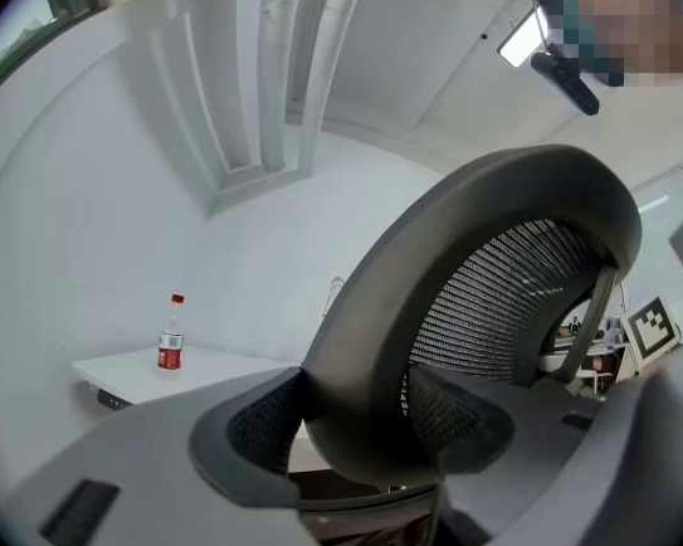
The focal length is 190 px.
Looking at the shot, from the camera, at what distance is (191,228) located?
84.0cm

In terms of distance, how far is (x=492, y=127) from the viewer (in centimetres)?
159.7

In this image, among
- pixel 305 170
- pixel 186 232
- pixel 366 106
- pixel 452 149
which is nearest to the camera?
pixel 186 232

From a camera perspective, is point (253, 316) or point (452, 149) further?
point (452, 149)

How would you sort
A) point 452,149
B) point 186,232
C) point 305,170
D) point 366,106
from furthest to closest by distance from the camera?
point 452,149, point 366,106, point 305,170, point 186,232

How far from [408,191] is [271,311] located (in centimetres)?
124.6

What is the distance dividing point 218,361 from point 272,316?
331 mm

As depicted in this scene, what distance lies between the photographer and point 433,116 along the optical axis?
1.701 m

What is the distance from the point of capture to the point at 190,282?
2.756ft

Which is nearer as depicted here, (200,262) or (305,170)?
(200,262)

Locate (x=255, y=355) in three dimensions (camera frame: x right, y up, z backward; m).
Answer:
(-0.418, -0.399, -0.838)

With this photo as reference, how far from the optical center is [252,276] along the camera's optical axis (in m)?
0.933

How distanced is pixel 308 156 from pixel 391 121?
4.690ft

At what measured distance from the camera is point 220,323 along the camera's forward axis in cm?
83.6

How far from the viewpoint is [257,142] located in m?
0.924

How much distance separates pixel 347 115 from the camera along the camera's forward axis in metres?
1.589

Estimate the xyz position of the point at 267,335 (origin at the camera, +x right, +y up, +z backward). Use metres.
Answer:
(-0.367, -0.305, -0.877)

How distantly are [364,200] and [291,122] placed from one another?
106.7 cm

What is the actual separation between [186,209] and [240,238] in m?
0.315

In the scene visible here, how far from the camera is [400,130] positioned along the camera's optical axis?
1728 millimetres

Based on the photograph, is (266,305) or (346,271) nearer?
(266,305)

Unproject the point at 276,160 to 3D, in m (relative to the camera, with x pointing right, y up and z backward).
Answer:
(-0.408, 0.695, -1.045)

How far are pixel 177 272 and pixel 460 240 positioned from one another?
3.590 feet
